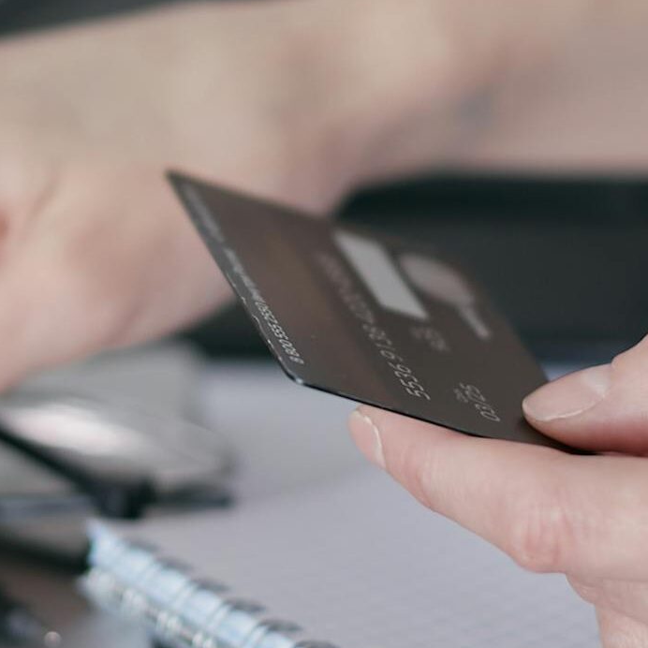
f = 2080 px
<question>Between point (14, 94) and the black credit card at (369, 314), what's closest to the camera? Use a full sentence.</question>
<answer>Between point (14, 94) and the black credit card at (369, 314), the one more in the foreground is the black credit card at (369, 314).</answer>
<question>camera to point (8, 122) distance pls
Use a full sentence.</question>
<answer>Point (8, 122) appears at a camera distance of 48.2 cm.</answer>
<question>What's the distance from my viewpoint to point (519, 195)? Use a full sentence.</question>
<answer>Measured from the camera, point (519, 195) is 62.4 cm away.</answer>
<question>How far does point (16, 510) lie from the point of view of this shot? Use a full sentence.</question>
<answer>Measured from the camera, point (16, 510) is 47.9 cm away.</answer>
